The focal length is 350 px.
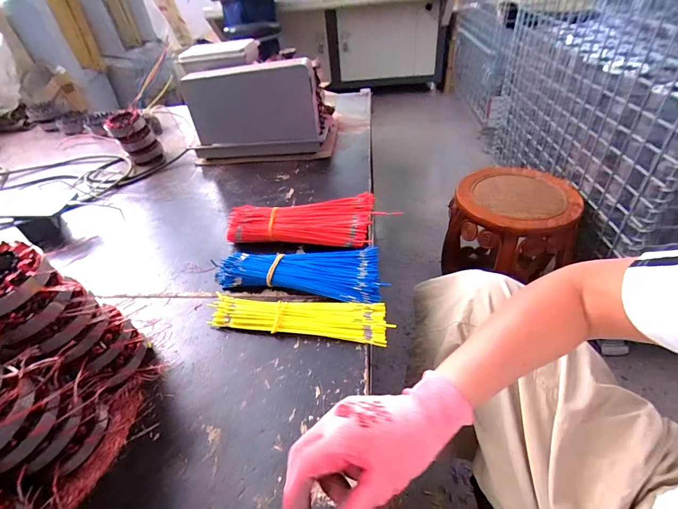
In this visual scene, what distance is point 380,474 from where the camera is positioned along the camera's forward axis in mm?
252

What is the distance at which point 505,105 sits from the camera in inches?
54.18

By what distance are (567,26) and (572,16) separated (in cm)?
2.8

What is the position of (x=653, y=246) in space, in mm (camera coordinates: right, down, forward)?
(680, -17, 748)

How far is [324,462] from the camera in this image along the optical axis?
0.249 metres

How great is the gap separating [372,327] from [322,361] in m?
0.077

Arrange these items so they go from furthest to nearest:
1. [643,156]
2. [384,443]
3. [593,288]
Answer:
[643,156] > [593,288] > [384,443]

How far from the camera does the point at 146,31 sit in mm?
2222

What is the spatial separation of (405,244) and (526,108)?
25.02 inches

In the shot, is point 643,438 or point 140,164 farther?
point 140,164

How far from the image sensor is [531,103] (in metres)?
1.175

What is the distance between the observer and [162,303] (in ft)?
1.705

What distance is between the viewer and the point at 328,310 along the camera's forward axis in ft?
1.531

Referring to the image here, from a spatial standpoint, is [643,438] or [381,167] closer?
[643,438]

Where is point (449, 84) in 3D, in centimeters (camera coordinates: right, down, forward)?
(73.7, -113.2, 231.1)

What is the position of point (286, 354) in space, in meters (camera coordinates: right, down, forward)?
(-0.066, 0.126, 0.439)

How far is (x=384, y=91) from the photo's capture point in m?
2.590

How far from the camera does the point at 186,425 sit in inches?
15.25

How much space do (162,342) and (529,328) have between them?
17.57 inches

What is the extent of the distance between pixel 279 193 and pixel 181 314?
0.337 meters

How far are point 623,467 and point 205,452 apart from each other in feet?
1.400

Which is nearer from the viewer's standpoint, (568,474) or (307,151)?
(568,474)

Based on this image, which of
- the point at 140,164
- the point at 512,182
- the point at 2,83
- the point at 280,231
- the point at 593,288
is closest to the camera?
the point at 593,288
